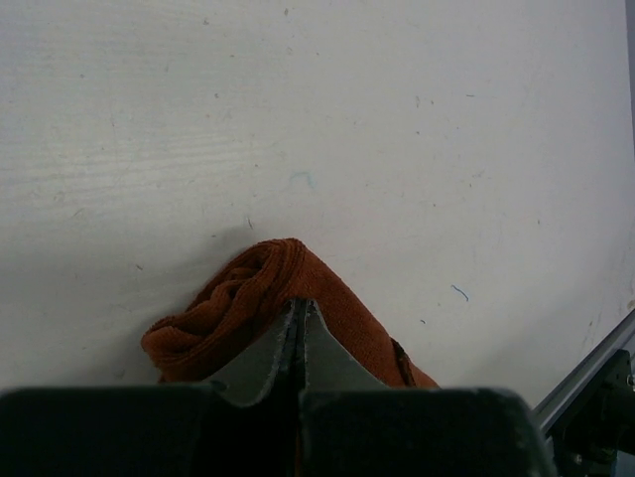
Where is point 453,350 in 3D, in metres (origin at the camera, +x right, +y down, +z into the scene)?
(0.091, 0.076, 0.269)

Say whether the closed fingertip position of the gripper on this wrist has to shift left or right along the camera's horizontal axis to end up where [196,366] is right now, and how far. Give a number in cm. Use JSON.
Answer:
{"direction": "left", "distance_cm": 3.7}

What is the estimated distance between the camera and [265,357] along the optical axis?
90 mm

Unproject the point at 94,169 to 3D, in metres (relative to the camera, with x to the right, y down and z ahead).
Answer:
(-0.083, -0.026, 0.138)

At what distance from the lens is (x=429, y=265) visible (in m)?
0.253

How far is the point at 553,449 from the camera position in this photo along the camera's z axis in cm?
35.3

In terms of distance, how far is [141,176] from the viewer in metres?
0.148

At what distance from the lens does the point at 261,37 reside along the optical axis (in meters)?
0.179

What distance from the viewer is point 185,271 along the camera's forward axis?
15.7 centimetres

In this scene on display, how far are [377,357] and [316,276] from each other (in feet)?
0.146

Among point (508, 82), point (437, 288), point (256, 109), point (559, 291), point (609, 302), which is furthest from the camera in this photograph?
point (609, 302)

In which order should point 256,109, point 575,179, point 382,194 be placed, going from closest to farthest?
1. point 256,109
2. point 382,194
3. point 575,179

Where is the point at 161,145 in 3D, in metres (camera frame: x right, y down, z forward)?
(-0.064, -0.038, 0.152)

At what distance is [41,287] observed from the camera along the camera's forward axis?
0.128 metres

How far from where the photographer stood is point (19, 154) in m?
0.125

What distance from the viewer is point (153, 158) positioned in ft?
0.493

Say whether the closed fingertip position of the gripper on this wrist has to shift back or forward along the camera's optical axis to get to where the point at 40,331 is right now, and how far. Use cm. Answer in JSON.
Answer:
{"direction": "back", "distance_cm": 2.0}

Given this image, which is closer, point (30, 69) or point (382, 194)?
point (30, 69)

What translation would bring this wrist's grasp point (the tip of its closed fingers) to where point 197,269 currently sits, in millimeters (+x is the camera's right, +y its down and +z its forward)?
(-44, -13, 13)

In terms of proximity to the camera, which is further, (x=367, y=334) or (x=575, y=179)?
(x=575, y=179)

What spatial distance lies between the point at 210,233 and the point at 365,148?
10.3 centimetres

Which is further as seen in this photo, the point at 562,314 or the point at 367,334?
the point at 562,314

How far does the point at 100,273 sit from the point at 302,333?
0.271 feet

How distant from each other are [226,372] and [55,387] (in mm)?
89

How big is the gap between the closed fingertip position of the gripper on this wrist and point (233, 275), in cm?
3.3

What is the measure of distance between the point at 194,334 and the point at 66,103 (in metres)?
0.093

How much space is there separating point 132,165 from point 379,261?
5.42 inches
